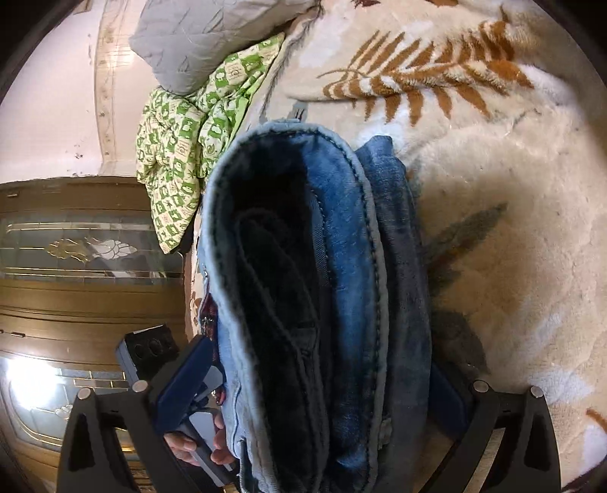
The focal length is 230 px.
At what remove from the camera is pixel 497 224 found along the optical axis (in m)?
0.071

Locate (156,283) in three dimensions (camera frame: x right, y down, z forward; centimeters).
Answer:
(-74.1, 7.6, 97.6)

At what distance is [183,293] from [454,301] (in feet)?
3.887

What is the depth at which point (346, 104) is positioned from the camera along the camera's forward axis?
0.146m

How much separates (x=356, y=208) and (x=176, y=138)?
497mm

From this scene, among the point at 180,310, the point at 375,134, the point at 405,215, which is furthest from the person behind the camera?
the point at 180,310

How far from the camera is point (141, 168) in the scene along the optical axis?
56.0cm

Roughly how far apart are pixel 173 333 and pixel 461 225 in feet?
3.885

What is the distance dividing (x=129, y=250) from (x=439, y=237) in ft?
4.128

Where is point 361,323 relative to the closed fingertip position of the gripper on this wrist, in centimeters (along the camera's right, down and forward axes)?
(2.0, -1.5, -4.2)

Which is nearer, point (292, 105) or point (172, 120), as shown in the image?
point (292, 105)

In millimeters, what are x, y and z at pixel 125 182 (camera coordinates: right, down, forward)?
(-991, -466, 922)

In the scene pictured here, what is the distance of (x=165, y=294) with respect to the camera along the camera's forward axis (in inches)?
38.99

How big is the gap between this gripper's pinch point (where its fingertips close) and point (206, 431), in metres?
0.187

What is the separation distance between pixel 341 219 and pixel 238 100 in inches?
15.99

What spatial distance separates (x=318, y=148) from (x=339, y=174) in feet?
0.049

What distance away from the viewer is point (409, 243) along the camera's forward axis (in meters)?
0.089

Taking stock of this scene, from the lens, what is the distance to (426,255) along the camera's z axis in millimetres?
100

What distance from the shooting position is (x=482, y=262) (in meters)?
0.077

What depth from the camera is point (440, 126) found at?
0.288 ft

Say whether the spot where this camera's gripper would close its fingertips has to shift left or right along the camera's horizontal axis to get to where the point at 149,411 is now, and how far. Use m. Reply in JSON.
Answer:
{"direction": "left", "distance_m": 0.053}

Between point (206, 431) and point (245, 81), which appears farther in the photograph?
point (245, 81)

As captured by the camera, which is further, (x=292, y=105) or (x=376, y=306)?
(x=292, y=105)

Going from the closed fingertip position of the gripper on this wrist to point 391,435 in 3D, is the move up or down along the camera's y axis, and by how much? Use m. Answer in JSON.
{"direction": "down", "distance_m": 0.033}

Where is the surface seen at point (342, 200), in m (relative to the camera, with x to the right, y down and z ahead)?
(0.015, -0.030, 0.099)

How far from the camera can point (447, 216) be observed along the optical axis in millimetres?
90

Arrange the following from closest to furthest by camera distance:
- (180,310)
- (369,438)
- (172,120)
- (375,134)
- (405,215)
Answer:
(369,438) → (405,215) → (375,134) → (172,120) → (180,310)
